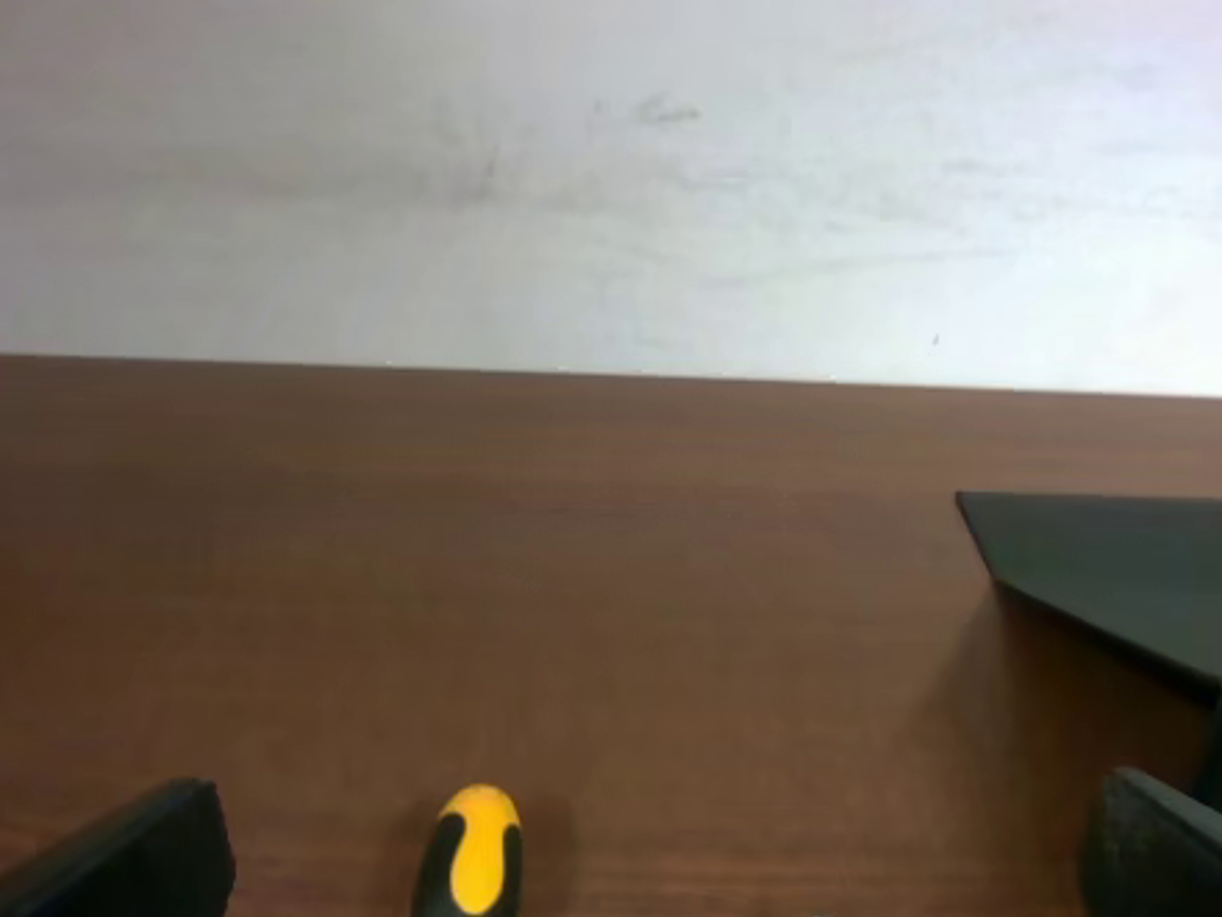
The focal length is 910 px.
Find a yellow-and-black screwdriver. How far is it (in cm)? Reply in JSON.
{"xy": [470, 873], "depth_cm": 24.9}
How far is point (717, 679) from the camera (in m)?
0.366
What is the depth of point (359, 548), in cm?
44.1
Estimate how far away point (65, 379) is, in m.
0.609
